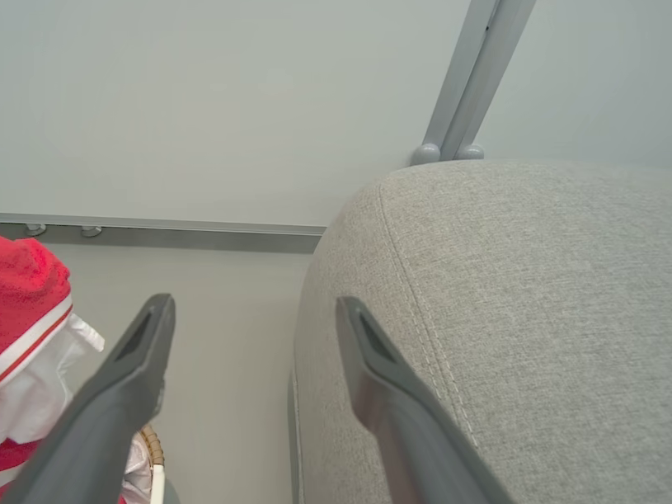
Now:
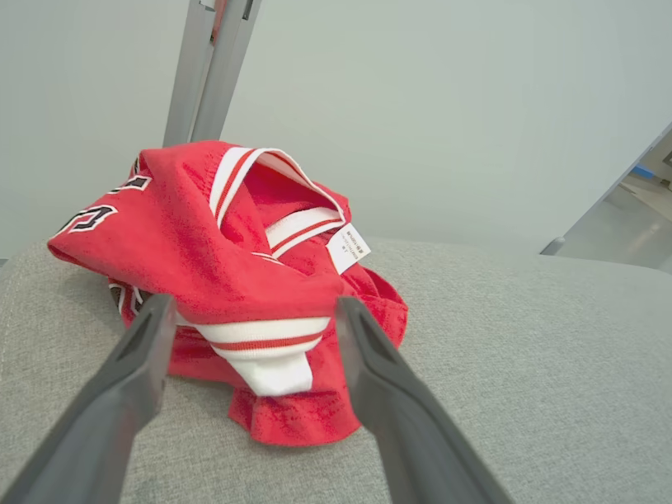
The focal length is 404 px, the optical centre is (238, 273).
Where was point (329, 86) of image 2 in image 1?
[630, 15]
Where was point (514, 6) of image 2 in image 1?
out of view
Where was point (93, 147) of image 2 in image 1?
[365, 114]
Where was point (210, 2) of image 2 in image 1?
out of view
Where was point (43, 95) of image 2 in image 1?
[329, 70]
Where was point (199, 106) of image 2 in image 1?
[476, 59]
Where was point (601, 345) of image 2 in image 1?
out of view
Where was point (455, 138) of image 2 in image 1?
out of view
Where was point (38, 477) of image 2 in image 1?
on the gripper
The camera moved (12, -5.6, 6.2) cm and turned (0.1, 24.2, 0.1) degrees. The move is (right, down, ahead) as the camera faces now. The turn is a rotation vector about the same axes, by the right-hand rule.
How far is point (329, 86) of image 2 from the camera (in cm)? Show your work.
Match in image 1: (630, 15)
Lens distortion: too large to triangulate
Depth by eye ≈ 55.3 cm
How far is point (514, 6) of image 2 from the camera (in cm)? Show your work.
Match in image 1: out of view, so can't triangulate
Depth by eye ≈ 53.5 cm
